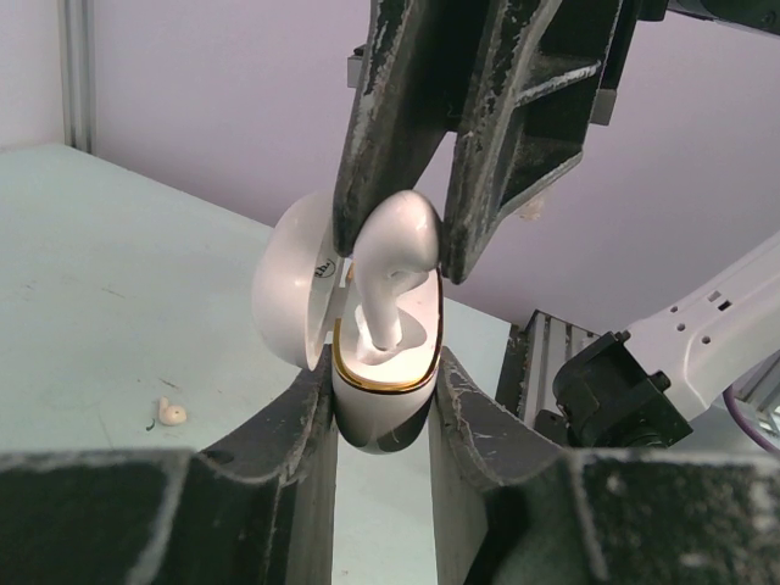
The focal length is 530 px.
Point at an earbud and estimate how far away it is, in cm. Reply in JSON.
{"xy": [396, 244], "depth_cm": 8.6}
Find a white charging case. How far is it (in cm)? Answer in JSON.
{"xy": [302, 291], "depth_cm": 9.9}
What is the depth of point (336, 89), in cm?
66.2
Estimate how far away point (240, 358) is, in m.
0.487
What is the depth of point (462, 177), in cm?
8.6
